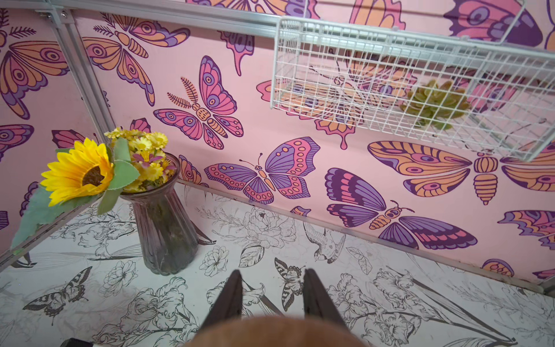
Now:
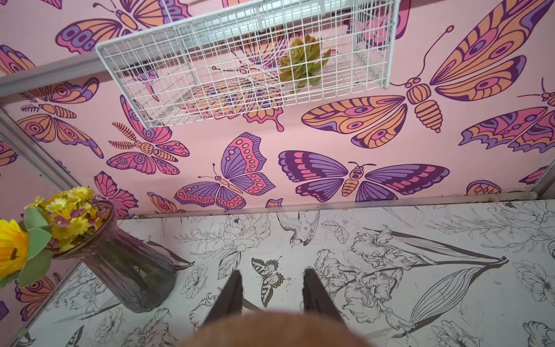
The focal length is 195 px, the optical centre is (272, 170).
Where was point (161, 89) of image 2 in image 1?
[248, 66]
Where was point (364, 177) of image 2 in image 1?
[398, 219]
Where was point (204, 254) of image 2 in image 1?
[227, 236]
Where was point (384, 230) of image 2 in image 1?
[406, 274]
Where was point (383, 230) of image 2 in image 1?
[405, 274]
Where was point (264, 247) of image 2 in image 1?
[288, 251]
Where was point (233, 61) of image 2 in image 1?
[333, 69]
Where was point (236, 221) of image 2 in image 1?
[261, 215]
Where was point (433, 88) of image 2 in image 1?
[501, 164]
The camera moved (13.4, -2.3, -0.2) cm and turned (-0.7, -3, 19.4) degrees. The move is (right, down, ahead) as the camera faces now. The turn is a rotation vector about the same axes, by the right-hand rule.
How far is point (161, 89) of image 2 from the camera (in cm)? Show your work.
Same point in image 1: (248, 66)
Lens distortion: small, but non-square pixels can throw off triangulation
Depth ≈ 39.4 cm
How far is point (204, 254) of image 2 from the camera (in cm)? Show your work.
Same point in image 1: (227, 236)
Lens distortion: small, but non-square pixels can throw off triangulation
Depth ≈ 47.0 cm
